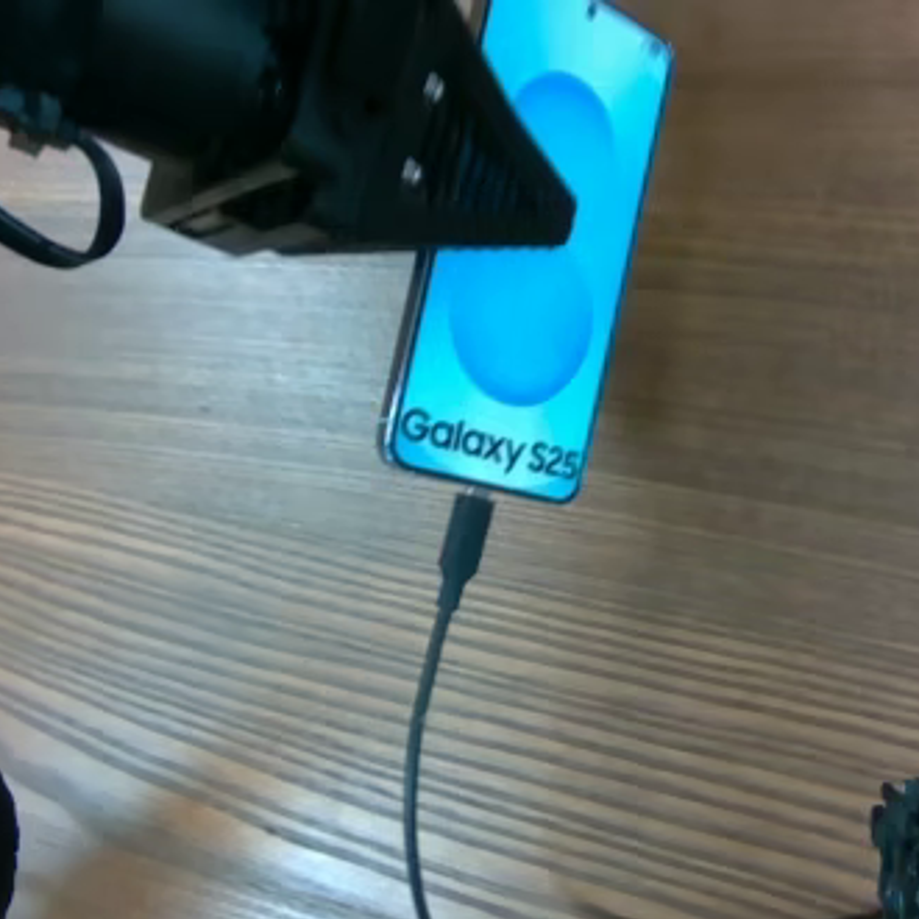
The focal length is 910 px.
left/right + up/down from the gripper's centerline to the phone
1.2cm right and 0.1cm up, then it's aligned.

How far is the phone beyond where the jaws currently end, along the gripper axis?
It's 16.4cm.

